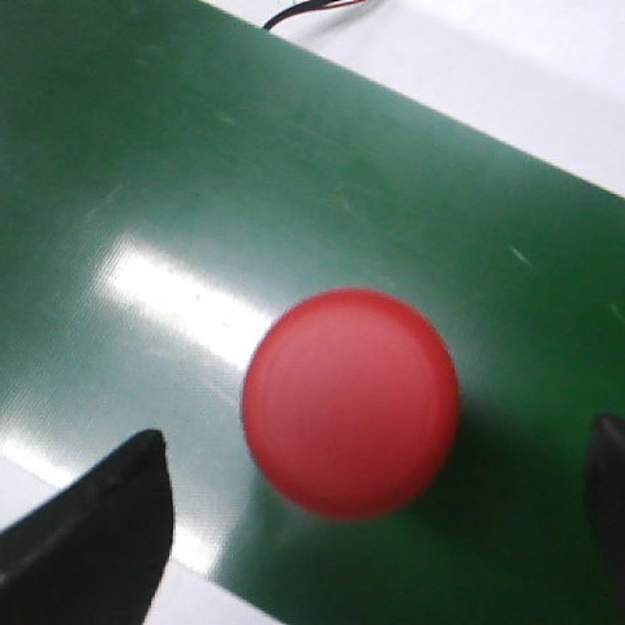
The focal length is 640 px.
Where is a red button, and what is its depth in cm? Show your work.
Position in the image: (349, 400)
Endpoints: (289, 498), (414, 309)
Apparent size = √((414 − 289)² + (498 − 309)²) = 227 px
Actual size ≈ 3.9 cm
Distance from the camera = focal length × actual size ÷ apparent size = 640 × 3.9 ÷ 227 = 11.0 cm
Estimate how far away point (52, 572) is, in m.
0.076
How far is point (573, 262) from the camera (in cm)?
19.0
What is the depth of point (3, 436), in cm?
18.5
